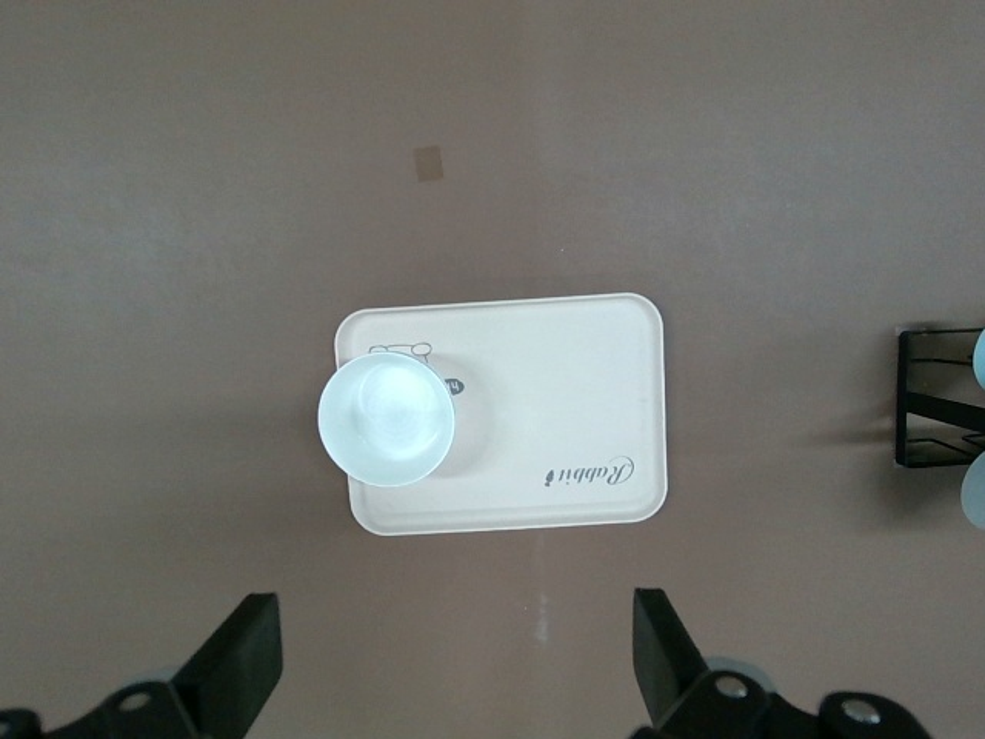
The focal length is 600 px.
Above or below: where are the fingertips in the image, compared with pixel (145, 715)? Above.
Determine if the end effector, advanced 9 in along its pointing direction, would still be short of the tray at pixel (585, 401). Yes.
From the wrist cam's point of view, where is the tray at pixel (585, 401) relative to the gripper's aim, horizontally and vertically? Right: 3.7 in / up: 0.1 in.
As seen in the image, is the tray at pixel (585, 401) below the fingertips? No.
